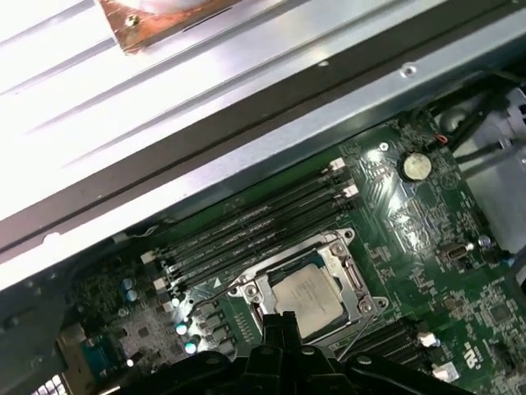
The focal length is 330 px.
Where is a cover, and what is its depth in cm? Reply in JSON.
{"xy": [261, 295], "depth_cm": 23.3}
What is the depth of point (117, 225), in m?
0.09
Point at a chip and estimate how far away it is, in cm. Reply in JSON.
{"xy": [308, 291], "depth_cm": 23.1}
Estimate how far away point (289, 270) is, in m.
0.24
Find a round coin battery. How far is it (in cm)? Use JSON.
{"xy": [417, 164], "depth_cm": 23.5}
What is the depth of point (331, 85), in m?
0.09
